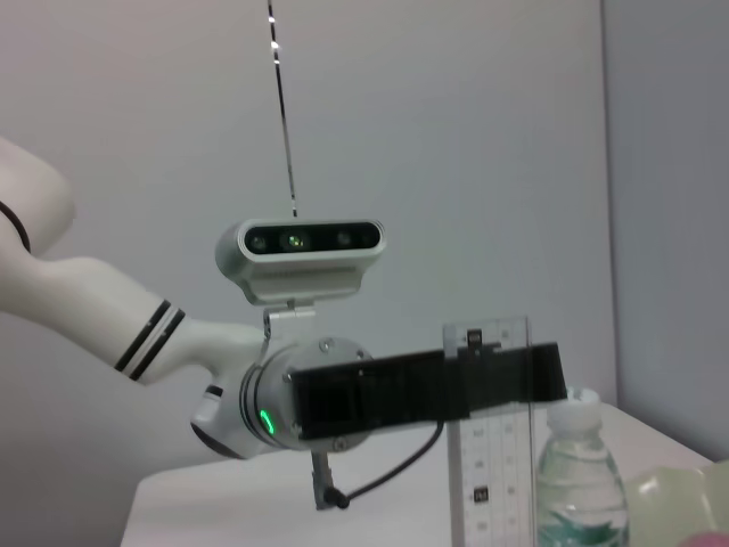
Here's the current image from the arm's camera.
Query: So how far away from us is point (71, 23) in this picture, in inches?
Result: Looks like 29.7 in.
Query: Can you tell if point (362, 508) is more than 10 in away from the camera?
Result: Yes.
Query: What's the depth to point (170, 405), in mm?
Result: It's roughly 841 mm from the lens.
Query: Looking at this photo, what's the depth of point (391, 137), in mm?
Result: About 836 mm.
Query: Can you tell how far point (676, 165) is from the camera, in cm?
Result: Roughly 74.7 cm.
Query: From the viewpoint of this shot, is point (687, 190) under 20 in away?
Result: No.
